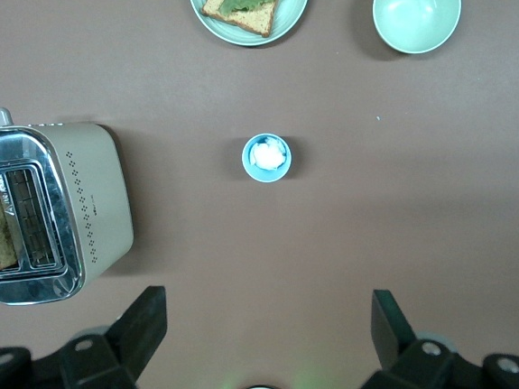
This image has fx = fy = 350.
Suppose the planner flips the frame vertically. Which side, left or right, holds the toaster?
left
For an arm entering from the right edge of the camera's view, which of the sky-blue cup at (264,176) or the toaster is first in line?
the sky-blue cup
